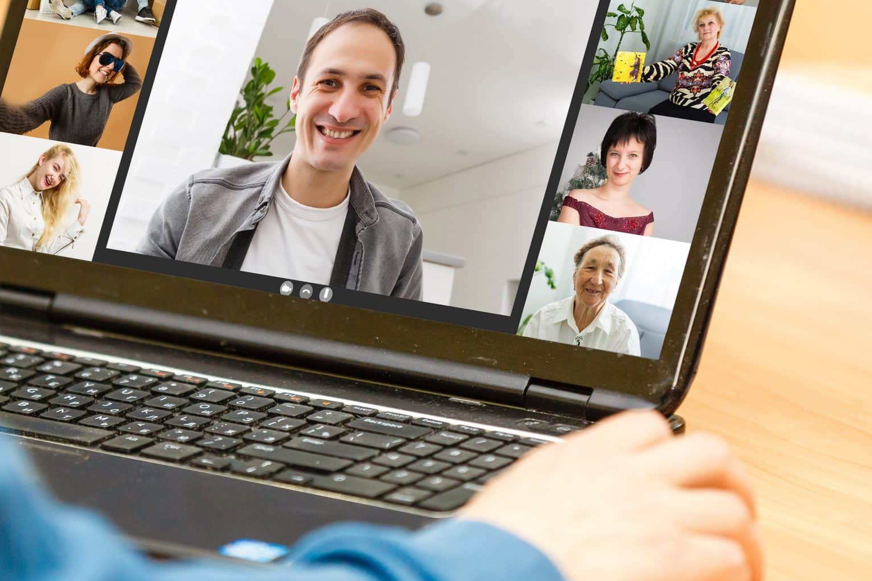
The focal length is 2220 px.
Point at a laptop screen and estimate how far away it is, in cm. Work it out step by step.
Position in the image: (373, 70)
Opposite edges: (13, 52), (728, 93)
Apparent span = √((728 − 13)² + (93 − 52)²) = 716 px
Physical span ≈ 31.2 cm
Depth = focal length × physical span ÷ apparent span = 2220 × 31.2 ÷ 716 = 96.7 cm
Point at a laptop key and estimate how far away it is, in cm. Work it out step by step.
Position in the image: (293, 457)
Opposite edges: (240, 449), (347, 466)
Apparent span = √((347 − 240)² + (466 − 449)²) = 108 px
Physical span ≈ 4.2 cm
Depth = focal length × physical span ÷ apparent span = 2220 × 4.2 ÷ 108 = 86.3 cm
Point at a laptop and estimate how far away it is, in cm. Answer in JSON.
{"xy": [334, 158], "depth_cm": 96.3}
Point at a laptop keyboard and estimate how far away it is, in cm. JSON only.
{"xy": [221, 423], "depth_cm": 89.1}
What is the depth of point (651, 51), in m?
0.946
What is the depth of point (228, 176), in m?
0.970
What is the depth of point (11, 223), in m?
1.000
